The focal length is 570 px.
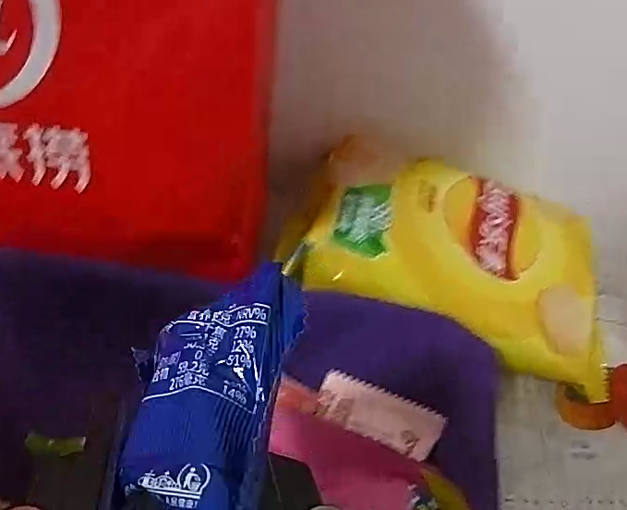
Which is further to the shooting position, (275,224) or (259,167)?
(275,224)

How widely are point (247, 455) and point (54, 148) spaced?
172 mm

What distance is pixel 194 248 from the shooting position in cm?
24.0

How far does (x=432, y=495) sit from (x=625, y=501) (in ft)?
0.497

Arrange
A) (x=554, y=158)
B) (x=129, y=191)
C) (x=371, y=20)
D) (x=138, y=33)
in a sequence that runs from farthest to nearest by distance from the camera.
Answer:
1. (x=554, y=158)
2. (x=371, y=20)
3. (x=129, y=191)
4. (x=138, y=33)

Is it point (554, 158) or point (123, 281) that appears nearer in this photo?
point (123, 281)

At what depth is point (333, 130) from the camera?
332 millimetres

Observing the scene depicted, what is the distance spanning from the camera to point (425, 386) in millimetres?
234

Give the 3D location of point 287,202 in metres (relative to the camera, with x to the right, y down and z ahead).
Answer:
(-0.015, -0.030, 0.331)

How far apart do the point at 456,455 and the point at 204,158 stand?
15.0 cm

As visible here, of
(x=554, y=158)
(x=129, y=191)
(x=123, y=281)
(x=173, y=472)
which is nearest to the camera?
(x=173, y=472)

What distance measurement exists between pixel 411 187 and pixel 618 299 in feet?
0.565

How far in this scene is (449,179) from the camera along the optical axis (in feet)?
1.002

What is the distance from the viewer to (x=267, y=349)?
0.096m

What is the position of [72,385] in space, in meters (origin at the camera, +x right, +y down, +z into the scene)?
(-0.104, 0.058, 0.231)

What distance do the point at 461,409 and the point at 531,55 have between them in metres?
0.198

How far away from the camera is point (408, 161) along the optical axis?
0.310 metres

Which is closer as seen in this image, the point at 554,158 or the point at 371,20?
the point at 371,20

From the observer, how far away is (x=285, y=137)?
33.3 centimetres

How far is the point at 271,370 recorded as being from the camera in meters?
0.096

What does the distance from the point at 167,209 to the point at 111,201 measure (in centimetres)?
2.4

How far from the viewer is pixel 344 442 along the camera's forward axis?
0.183 metres

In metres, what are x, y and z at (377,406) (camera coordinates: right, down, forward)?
(0.028, 0.061, 0.230)
